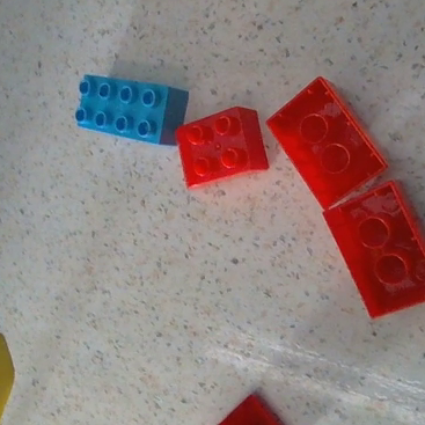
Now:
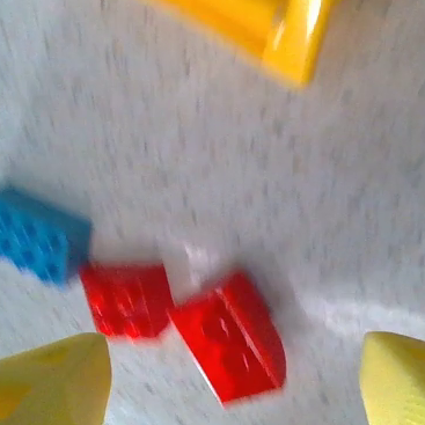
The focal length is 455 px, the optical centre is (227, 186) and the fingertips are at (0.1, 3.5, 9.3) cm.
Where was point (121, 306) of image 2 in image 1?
[214, 139]
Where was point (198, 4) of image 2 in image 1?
out of view
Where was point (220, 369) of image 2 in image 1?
[321, 169]
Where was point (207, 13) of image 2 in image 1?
out of view
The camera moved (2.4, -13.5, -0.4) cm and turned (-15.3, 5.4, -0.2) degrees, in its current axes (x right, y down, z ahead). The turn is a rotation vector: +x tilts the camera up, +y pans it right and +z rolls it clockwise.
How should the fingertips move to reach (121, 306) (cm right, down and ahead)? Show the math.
Same point in image 1: (214, 139)
Lens distortion: small
Corrected for the turn = (214, 139) rotated by (15.3, -5.4, 0.2) degrees = (169, 8)
Parallax in y = 8 - 306 = -298 px
Pixels from centre = 8 - 186 = -178 px
Depth = (focal length * move down - pixels from centre * move ahead) / parallax = (455 * (-13.5) - (-178) * (-0.4)) / (-298) = (-6142.5 - 71.2) / (-298) = -6213.7 / (-298) = 20.9 cm
Right of the camera = (x - centre x) * depth / focal length = (121 - 227) * 20.9 / 455 = -4.9 cm
Down from the camera = (y - centre y) * depth / focal length = (306 - 186) * 20.9 / 455 = 5.5 cm
Offset = (right, down, depth) - fingertips = (-4.9, 5.5, 20.9) - (0.1, 3.5, 9.3) = (-5.0, 2.0, 11.6) cm
Would closing now pinch that exact spot? no
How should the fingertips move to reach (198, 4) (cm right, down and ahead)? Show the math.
Same point in image 1: out of view, so can't triangulate
Depth by eye ~ 13.5 cm
Right of the camera = (x - centre x) * depth / focal length = (198 - 227) * 13.5 / 455 = -0.9 cm
Down from the camera = (y - centre y) * depth / focal length = (4 - 186) * 13.5 / 455 = -5.4 cm
Offset = (right, down, depth) - fingertips = (-0.9, -5.4, 13.5) - (0.1, 3.5, 9.3) = (-1.0, -8.9, 4.2) cm
Would closing now pinch that exact spot? no
